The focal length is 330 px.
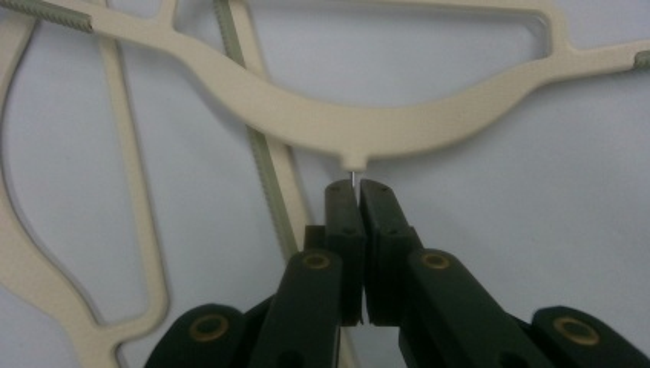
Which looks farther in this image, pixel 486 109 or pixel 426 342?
pixel 486 109

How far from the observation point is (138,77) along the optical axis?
0.136m

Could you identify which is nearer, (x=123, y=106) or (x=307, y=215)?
(x=307, y=215)

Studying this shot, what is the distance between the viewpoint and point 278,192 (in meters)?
0.125

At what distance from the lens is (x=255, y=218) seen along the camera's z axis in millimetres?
124

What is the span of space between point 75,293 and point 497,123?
16.8cm

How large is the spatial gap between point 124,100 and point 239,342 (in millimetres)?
120

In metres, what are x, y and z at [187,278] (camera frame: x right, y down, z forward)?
(-0.050, 0.034, 0.121)

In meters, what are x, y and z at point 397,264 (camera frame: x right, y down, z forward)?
(0.016, 0.018, 0.075)

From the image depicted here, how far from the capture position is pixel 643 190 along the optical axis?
0.121m

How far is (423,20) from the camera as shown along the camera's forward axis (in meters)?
0.137

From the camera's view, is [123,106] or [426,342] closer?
[426,342]

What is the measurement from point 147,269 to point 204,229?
2.4 cm

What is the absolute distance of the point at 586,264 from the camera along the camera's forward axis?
11.7cm

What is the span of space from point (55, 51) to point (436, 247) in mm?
173

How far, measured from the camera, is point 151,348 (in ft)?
0.382

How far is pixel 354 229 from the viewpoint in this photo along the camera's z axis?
0.252ft
